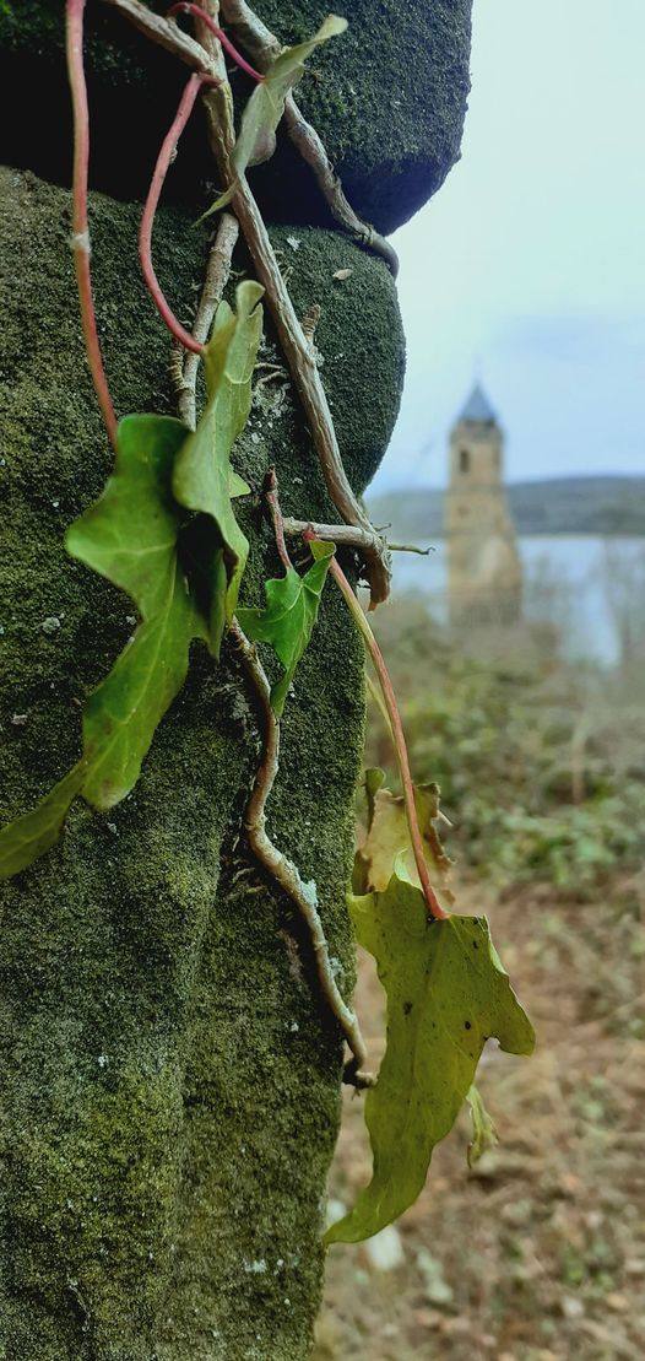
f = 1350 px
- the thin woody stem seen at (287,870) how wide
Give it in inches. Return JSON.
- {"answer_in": 0.2}
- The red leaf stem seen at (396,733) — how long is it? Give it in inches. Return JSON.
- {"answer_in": 2.9}
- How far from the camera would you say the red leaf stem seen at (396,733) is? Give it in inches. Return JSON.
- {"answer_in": 9.6}
